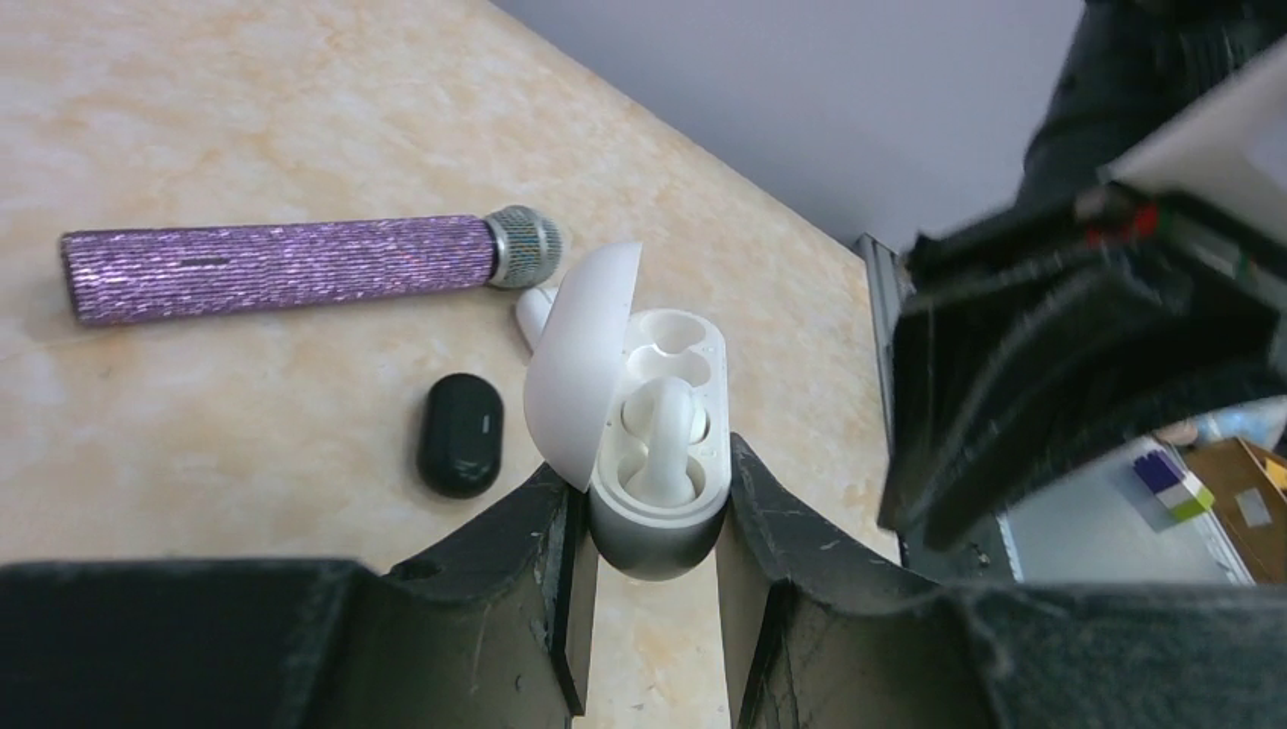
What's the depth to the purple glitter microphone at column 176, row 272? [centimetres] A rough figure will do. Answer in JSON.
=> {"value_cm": 27}
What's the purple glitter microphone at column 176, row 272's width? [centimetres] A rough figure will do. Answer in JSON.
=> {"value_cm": 4}
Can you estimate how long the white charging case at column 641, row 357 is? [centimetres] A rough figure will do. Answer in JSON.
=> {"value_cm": 6}
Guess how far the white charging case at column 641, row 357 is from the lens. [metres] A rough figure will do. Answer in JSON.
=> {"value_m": 0.13}
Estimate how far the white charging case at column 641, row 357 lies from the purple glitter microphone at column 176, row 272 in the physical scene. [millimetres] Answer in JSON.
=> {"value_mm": 238}
